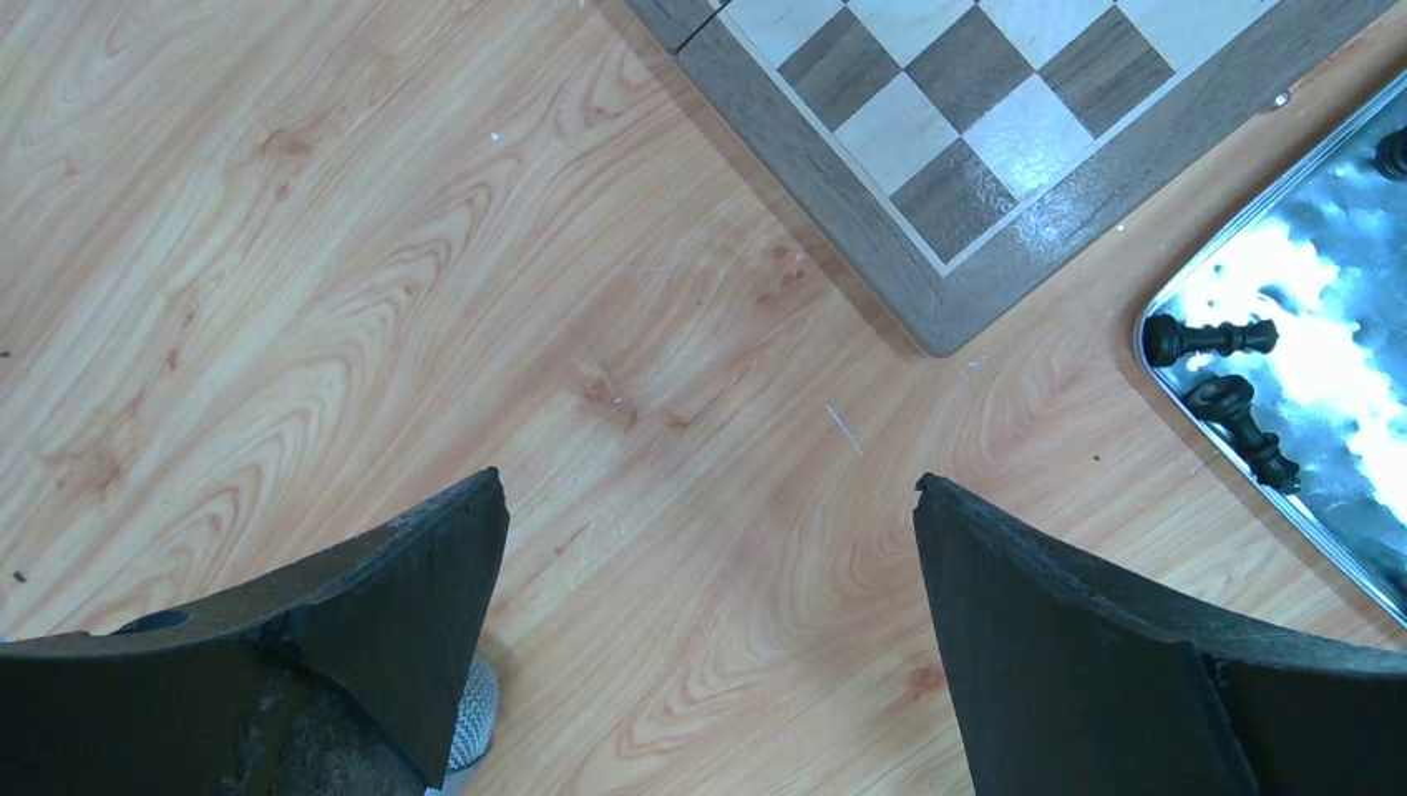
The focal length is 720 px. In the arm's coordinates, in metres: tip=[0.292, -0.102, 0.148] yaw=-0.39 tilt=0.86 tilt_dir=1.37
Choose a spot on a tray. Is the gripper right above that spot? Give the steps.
Tray: pixel (1301, 266)
Where the gripper would land: (782, 431)
Error right in the picture ≈ 0.177 m
Error up in the picture ≈ 0.063 m
Picture right, in the arm's axes = (cos(yaw), sin(yaw)) = (cos(-0.39), sin(-0.39)) = (0.925, -0.380)
Picture up, in the arm's axes = (-sin(yaw), cos(yaw)) = (0.380, 0.925)
Move = error right × picture right + error up × picture up = 0.177 × (0.925, -0.380) + 0.063 × (0.380, 0.925) = (0.188, -0.009) m
Goal = tip + move = (0.292, -0.102) + (0.188, -0.009) = (0.480, -0.111) m
Length of the move = √(0.188² + (-0.009)²) = 0.188 m
Lined up (within 0.02 m)? 0.188 ≥ 0.02, so no
